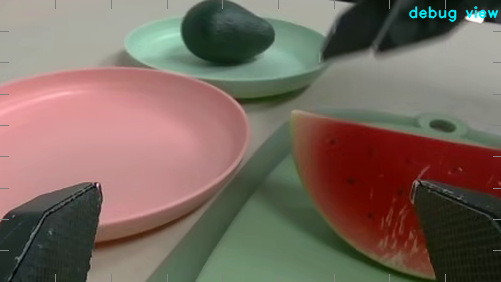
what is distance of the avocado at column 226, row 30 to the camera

37.1 cm

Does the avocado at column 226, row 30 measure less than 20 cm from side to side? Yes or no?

yes

